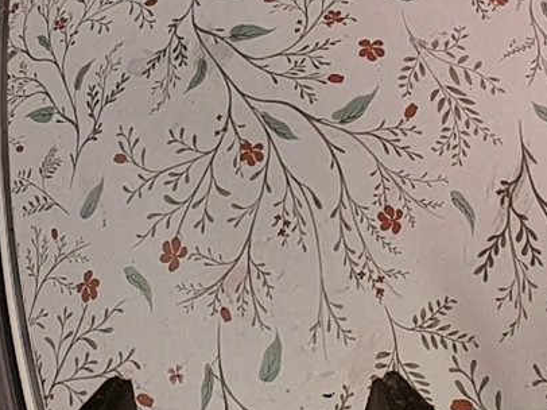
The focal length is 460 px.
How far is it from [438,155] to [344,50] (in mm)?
88

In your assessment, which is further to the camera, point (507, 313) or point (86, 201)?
point (86, 201)

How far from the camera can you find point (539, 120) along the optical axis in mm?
222

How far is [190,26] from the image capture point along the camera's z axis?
30.6cm

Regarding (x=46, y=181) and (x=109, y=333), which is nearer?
(x=109, y=333)

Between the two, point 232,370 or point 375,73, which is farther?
point 375,73

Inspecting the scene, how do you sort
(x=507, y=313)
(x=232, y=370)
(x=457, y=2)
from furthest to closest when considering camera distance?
(x=457, y=2)
(x=232, y=370)
(x=507, y=313)

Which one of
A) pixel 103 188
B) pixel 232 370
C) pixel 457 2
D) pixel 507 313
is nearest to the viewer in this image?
pixel 507 313

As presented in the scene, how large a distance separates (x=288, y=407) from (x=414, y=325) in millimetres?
74

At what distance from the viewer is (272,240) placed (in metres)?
0.246

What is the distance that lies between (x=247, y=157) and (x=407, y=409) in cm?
20.1

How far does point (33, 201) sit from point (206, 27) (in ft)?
0.582

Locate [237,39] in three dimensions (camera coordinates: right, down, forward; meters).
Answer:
(-0.023, -0.109, 0.291)

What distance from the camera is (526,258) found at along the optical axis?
207mm

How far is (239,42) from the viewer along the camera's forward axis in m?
0.290

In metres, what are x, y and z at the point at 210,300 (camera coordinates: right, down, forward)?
(-0.034, 0.052, 0.246)

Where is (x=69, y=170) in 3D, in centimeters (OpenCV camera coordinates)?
(-14.3, -2.2, 29.9)

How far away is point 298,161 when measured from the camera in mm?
255

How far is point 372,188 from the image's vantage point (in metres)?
0.239

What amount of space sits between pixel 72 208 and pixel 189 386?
5.61 inches

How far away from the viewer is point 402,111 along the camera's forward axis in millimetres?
246

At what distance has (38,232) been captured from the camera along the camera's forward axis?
0.292 m

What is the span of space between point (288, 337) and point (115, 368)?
0.106m
